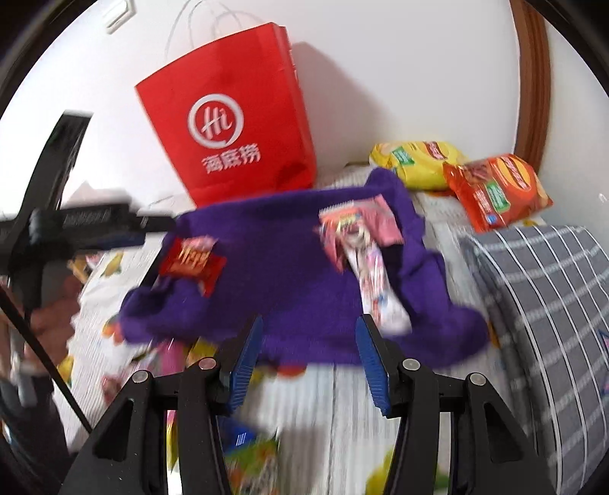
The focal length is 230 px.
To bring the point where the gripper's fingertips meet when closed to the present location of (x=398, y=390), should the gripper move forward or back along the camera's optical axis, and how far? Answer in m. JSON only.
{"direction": "back", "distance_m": 0.068}

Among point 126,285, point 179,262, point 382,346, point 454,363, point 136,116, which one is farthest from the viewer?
point 136,116

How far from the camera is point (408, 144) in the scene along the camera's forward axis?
319mm

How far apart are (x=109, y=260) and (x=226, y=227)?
312mm

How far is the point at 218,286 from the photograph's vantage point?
0.835 feet

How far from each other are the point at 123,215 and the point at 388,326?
204 millimetres

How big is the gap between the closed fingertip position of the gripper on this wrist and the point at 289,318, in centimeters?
8.7

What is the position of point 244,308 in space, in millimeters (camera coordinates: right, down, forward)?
(-67, 51, 229)

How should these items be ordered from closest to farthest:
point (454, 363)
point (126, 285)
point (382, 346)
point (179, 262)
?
1. point (382, 346)
2. point (454, 363)
3. point (179, 262)
4. point (126, 285)

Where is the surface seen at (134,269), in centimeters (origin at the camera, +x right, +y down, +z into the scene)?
(-30.2, 1.8, 32.1)

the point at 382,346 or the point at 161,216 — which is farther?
the point at 161,216

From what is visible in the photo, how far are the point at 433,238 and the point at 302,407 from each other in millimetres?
227

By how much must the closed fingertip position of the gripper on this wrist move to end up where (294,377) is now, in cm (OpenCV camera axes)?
(-1.4, 6.1, 4.4)

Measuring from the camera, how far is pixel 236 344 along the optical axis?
84 mm

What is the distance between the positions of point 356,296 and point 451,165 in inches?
9.13

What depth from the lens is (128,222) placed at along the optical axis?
0.381 feet

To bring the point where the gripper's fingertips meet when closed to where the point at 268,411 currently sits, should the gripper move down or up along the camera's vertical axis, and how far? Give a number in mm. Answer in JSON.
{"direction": "down", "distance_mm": 85}

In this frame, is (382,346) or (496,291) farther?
(496,291)

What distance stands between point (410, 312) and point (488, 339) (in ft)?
0.263

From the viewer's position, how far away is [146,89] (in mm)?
208

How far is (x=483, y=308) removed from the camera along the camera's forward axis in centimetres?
17.3

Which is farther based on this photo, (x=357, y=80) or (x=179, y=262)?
(x=357, y=80)

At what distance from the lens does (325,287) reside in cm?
22.7

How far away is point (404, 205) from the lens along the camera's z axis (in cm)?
24.3

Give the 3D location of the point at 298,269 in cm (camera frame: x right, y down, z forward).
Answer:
(-1.2, 1.2, 25.1)

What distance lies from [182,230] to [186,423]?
1.081 ft

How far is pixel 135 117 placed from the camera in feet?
1.085
